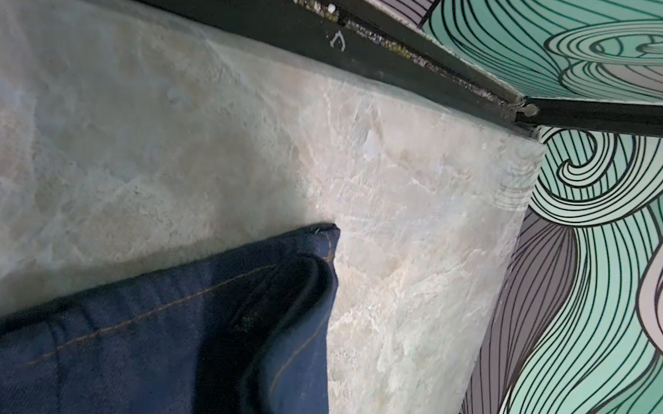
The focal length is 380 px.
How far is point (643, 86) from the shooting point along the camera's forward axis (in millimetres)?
439

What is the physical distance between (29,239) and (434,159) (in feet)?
0.84

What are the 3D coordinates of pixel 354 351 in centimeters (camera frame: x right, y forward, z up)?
(1.5, 27.5, -9.8)

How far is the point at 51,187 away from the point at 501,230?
492mm

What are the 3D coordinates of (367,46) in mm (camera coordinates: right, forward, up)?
(22, 285, 101)

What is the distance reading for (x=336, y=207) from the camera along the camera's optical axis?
213 millimetres

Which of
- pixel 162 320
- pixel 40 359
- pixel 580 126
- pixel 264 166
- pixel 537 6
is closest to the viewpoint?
pixel 40 359

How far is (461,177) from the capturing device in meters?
0.35

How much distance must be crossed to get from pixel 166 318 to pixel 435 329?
34.0 centimetres

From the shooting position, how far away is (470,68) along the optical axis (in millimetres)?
429

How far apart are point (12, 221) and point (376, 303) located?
9.25 inches

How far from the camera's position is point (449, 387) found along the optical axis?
527 mm

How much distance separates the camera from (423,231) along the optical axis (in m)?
0.32

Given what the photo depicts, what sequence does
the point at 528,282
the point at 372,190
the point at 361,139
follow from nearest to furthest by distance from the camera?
the point at 361,139 < the point at 372,190 < the point at 528,282

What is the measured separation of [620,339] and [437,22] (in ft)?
1.57

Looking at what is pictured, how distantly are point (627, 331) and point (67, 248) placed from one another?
2.134 feet

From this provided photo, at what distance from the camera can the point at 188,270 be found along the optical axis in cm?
13.7

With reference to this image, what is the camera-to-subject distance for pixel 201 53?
0.422ft

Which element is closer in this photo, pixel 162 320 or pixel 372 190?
pixel 162 320

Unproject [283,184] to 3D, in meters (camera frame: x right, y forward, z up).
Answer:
(-0.023, 0.175, 0.009)

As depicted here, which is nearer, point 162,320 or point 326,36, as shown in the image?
point 162,320

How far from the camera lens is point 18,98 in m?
0.09
